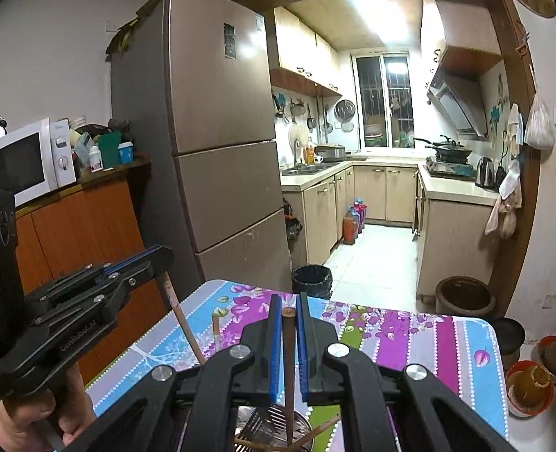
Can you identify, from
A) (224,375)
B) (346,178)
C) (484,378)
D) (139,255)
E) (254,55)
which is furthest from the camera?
(346,178)

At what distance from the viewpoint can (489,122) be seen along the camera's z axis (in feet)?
4.045

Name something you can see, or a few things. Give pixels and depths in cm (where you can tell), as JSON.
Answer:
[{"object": "orange cabinet", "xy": [79, 234], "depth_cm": 67.6}, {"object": "microwave", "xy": [22, 163]}, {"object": "black bin", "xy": [312, 280]}, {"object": "brown pot", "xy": [464, 296], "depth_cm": 117.6}, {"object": "fridge", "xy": [222, 167], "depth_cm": 91.5}]

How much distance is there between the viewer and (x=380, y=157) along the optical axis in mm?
2842

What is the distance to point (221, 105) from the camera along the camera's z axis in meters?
0.861

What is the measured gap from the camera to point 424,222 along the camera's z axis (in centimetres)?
144.5

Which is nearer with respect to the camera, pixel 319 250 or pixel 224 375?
pixel 224 375

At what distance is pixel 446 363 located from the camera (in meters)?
0.332

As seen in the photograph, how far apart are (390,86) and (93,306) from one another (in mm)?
3625

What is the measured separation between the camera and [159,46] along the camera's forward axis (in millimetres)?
654

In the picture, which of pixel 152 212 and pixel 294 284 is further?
pixel 294 284

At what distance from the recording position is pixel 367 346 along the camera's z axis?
0.423 meters

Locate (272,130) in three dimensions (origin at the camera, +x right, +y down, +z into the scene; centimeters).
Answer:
(-2.9, -45.8, 114.8)

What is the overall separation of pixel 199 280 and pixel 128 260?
2.674 ft

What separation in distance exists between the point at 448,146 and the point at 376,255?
1.211m

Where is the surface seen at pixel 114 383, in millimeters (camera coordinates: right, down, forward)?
(-349, 318, 364)

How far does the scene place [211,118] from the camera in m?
0.833

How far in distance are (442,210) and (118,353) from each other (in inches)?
69.96
